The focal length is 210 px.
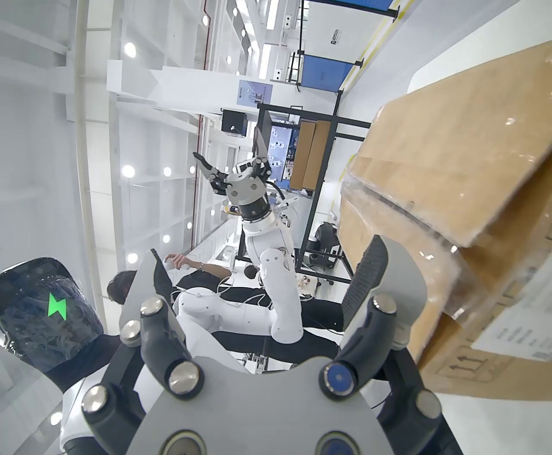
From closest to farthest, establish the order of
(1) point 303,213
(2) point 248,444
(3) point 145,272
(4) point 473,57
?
(2) point 248,444 < (3) point 145,272 < (4) point 473,57 < (1) point 303,213

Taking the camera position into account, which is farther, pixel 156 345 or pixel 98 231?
pixel 98 231

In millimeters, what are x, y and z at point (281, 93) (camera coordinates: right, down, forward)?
(161, -2292, 3582)

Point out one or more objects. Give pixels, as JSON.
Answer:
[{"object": "white label", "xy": [516, 319]}]

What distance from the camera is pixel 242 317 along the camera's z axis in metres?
0.623

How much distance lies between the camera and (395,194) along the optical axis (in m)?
0.215

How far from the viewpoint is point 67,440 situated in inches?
11.02

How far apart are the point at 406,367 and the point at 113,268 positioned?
492.5 cm

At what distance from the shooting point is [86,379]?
35.3 cm

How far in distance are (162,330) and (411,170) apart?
0.236 m

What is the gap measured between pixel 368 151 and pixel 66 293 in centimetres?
61.4

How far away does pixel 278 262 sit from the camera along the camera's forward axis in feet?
1.532

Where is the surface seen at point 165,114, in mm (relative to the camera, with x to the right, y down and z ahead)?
(-2307, -2407, 4440)

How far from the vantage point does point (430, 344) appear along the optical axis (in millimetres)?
144

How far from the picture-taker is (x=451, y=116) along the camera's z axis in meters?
0.167

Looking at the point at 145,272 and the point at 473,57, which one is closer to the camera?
the point at 145,272

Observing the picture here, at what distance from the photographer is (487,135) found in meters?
0.128

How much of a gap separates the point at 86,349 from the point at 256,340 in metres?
0.683
